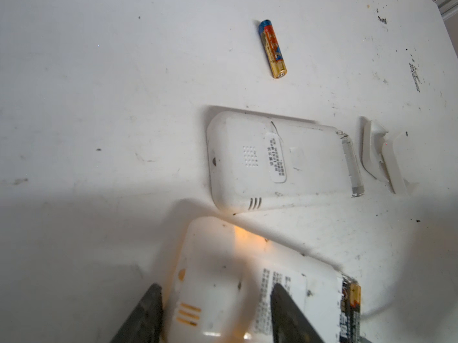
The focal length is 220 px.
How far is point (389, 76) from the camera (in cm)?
28.0
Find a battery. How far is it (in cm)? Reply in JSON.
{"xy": [265, 28], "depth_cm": 16.6}
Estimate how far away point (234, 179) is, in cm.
11.2
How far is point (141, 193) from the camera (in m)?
0.104
